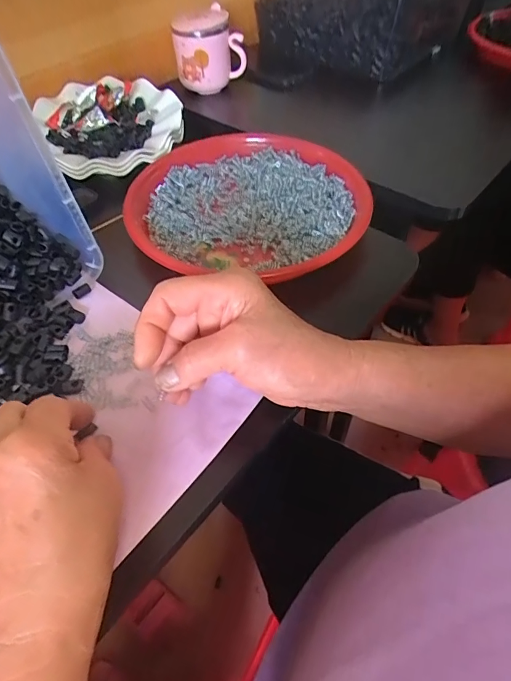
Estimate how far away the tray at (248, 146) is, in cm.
43.7
